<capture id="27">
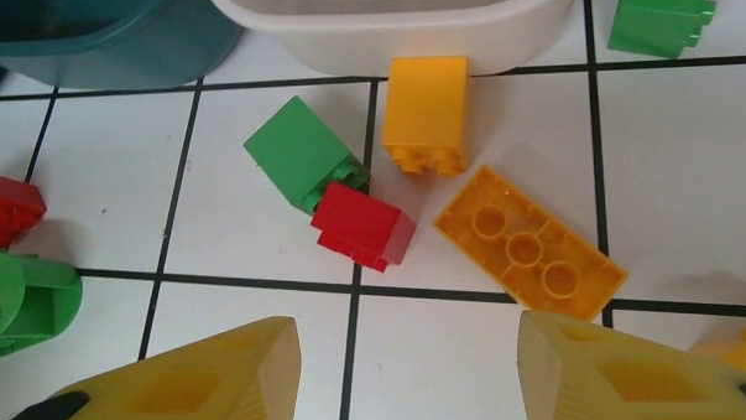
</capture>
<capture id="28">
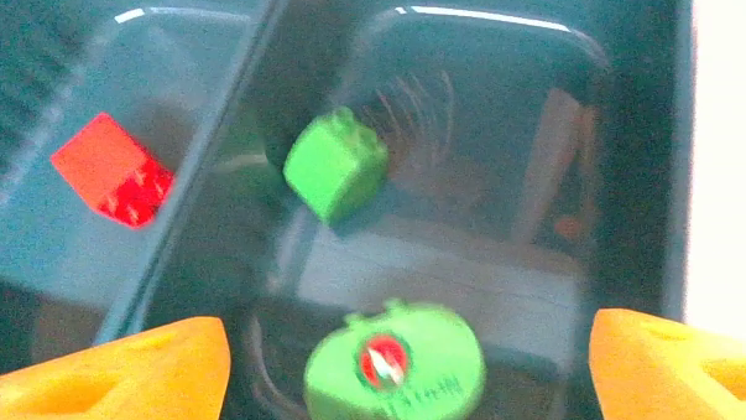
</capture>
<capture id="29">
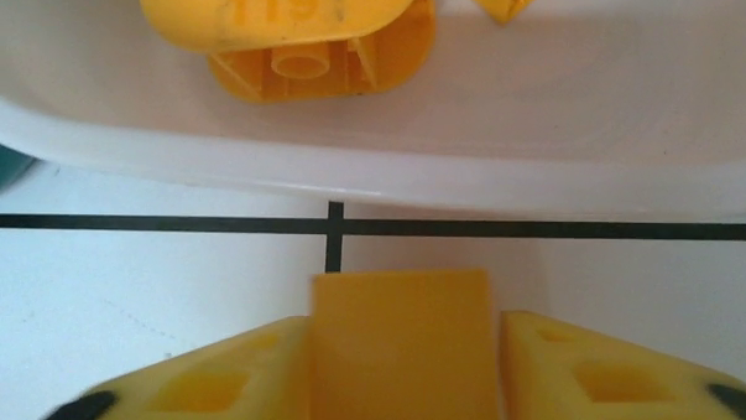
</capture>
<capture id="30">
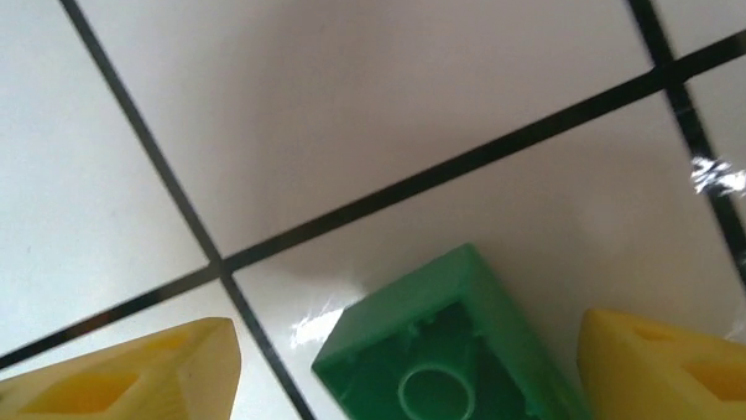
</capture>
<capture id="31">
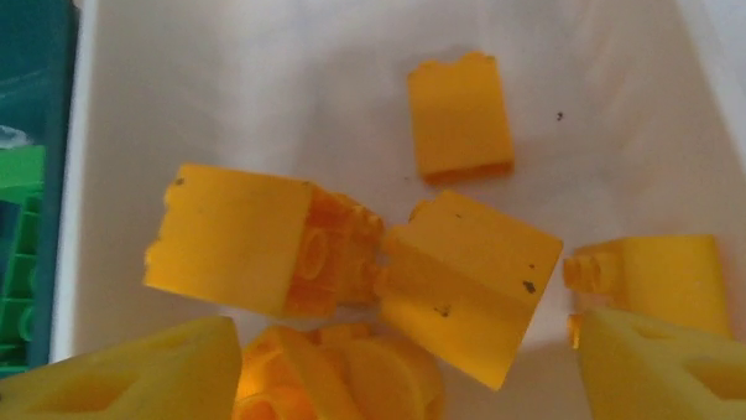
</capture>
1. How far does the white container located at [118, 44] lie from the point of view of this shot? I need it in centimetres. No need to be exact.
It's roughly 16 cm from the lens.
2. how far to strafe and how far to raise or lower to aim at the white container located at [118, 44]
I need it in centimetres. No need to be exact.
Approximately 9 cm left and 4 cm up.
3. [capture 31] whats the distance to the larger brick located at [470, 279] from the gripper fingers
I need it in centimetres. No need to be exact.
My estimate: 4 cm.
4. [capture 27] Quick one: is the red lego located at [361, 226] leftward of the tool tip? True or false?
True
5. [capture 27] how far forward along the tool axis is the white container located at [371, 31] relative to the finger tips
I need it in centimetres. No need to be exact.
About 11 cm.
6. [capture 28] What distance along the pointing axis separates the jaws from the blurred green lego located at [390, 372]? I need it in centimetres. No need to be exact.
It's 5 cm.
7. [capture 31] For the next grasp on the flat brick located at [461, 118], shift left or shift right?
Right, I think.
